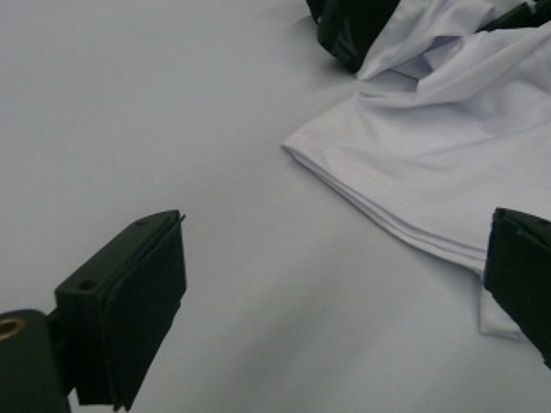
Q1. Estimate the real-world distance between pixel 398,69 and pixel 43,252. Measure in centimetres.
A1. 24.1

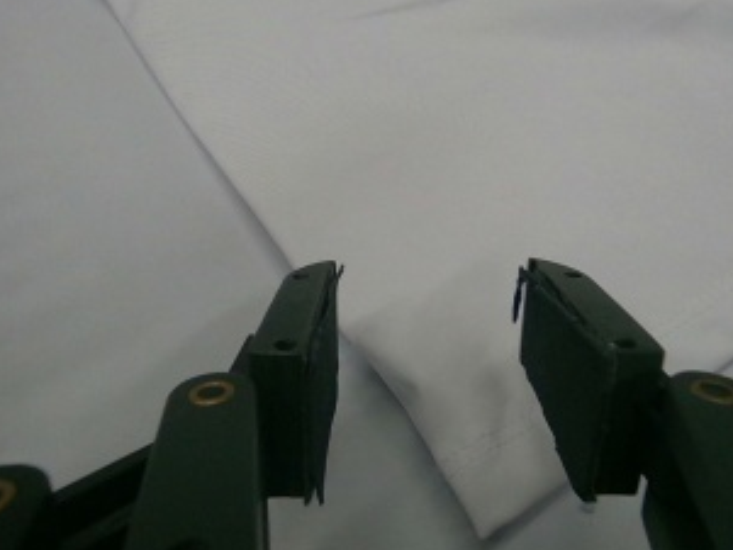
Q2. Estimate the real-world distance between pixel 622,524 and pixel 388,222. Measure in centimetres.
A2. 8.9

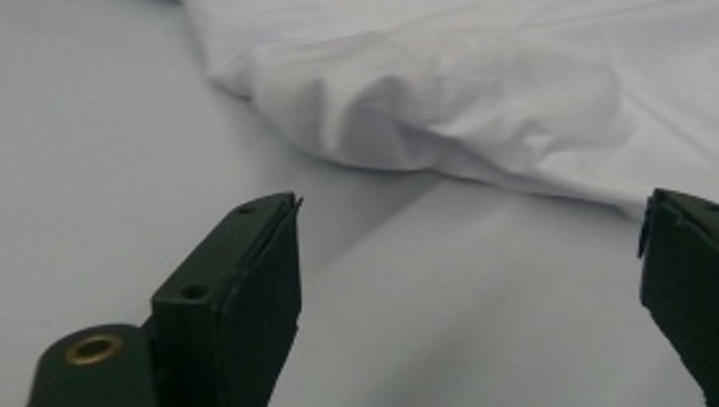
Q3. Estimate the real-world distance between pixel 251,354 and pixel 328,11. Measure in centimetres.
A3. 19.5

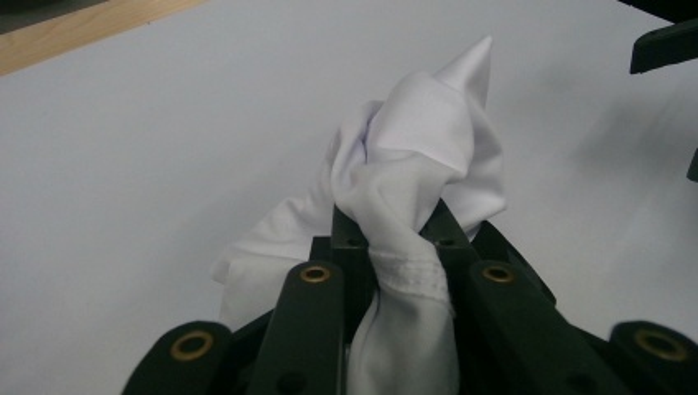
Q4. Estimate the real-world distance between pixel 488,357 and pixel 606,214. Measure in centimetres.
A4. 21.7

